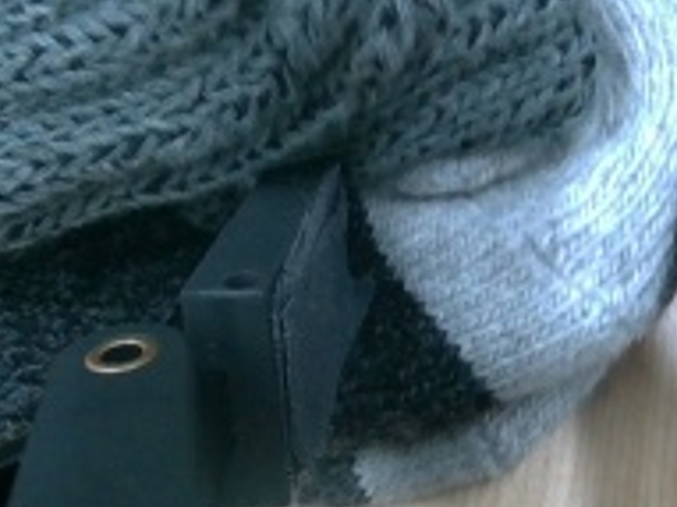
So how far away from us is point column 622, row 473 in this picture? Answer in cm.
10.5 cm
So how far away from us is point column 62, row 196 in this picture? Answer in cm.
9.6 cm
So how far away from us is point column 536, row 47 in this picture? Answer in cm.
8.9 cm
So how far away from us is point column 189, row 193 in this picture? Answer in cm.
9.2 cm
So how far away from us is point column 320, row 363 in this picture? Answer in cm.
8.4 cm
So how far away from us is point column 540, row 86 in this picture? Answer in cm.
9.1 cm
